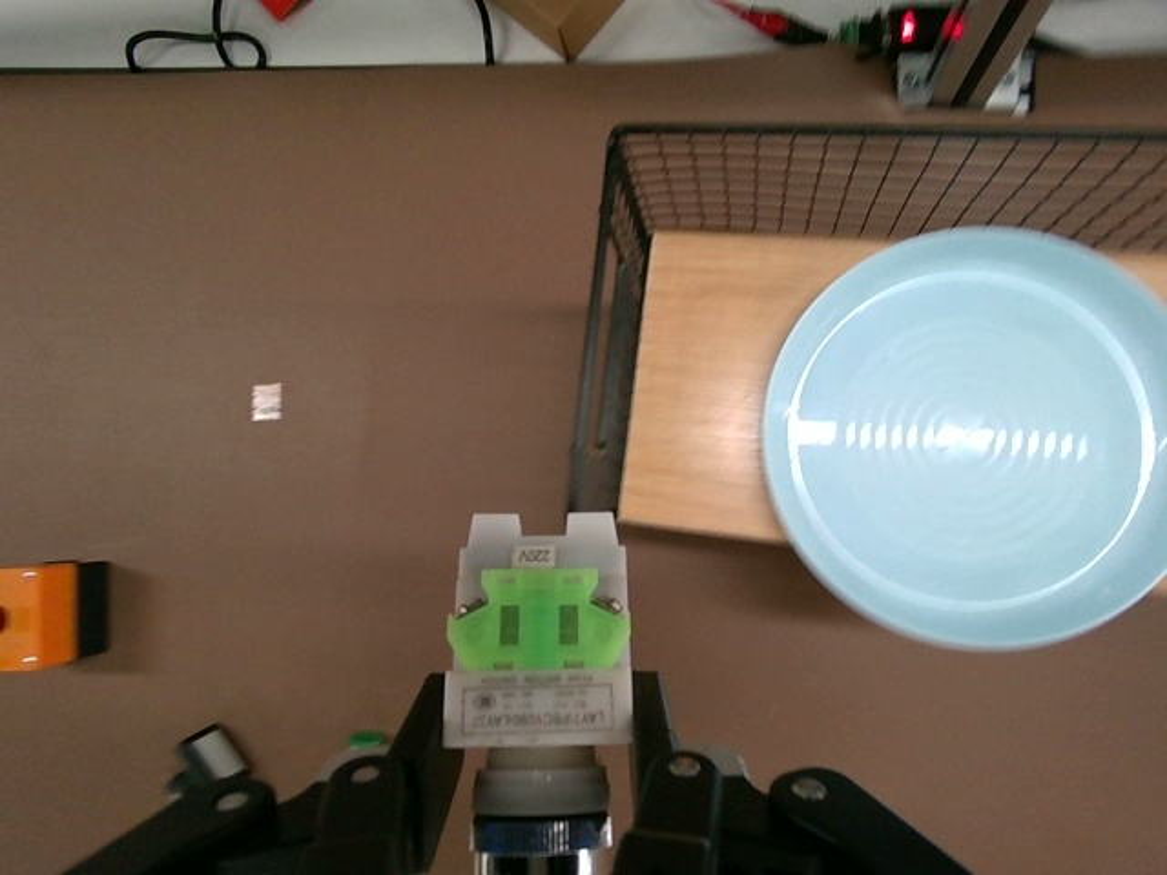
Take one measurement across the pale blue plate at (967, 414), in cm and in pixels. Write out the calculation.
Actual size ≈ 18.2 cm
Opposite edges: (964, 230), (964, 646)
Size in the image = 646 - 230 = 416 px
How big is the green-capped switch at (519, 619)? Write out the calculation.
Actual size ≈ 3.6 cm
Opposite edges: (449, 619), (629, 619)
Size in the image = 629 - 449 = 180 px
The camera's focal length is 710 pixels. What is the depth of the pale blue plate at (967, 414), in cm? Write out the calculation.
Depth = focal length * actual size / size in the image = 710 * 18.2 / 416 = 31.1 cm
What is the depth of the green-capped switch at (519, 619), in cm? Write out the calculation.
Depth = focal length * actual size / size in the image = 710 * 3.6 / 180 = 14.2 cm
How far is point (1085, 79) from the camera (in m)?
0.474
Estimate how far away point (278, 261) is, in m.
0.583
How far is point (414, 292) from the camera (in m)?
0.558
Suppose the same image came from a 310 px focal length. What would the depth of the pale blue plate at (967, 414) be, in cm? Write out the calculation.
Depth = focal length * actual size / size in the image = 310 * 18.2 / 416 = 13.6 cm
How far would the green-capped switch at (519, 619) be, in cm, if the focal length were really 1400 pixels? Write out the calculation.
Depth = focal length * actual size / size in the image = 1400 * 3.6 / 180 = 28.0 cm
